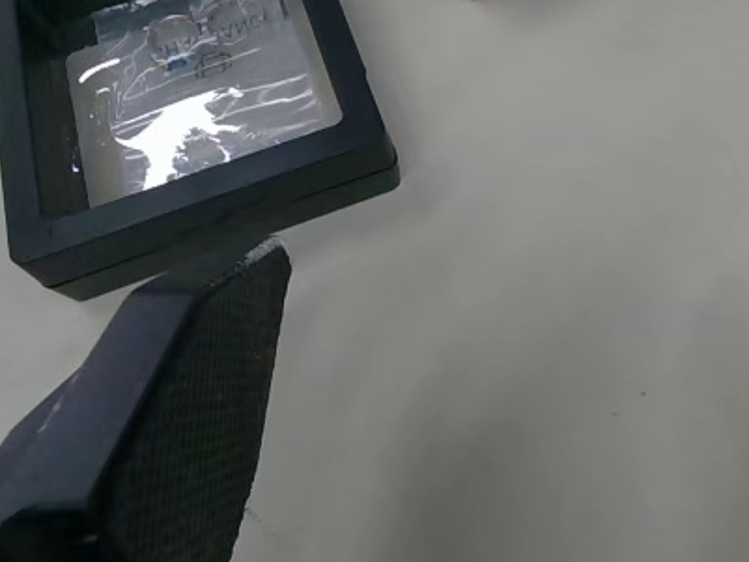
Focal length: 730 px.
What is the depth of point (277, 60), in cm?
15.5
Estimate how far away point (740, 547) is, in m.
0.110
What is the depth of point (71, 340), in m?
0.132
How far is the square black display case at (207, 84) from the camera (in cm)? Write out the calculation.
Physical size ≈ 6.9 cm
Edges: (1, 153), (352, 36)
Size in pixels = √((352 − 1)² + (153 − 36)²) = 370 px
Distance from the camera = focal length × physical size ÷ size in pixels = 730 × 6.9 ÷ 370 = 13.6 cm
